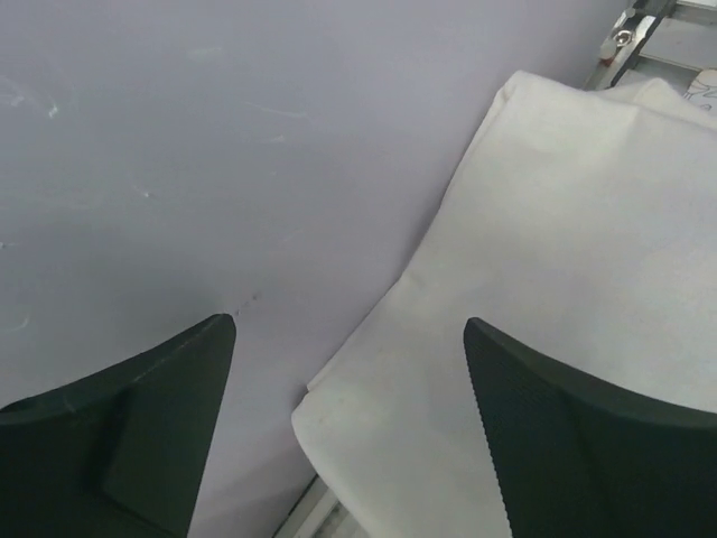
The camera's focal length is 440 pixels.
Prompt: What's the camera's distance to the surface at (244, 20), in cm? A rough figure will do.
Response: 11

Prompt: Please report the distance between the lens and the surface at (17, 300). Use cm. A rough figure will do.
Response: 11

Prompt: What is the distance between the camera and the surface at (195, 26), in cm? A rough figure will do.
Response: 10

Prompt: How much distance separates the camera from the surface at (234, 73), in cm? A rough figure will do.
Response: 11

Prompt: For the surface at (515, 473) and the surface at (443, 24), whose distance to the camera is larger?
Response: surface at (443, 24)

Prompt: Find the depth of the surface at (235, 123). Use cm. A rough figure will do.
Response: 12

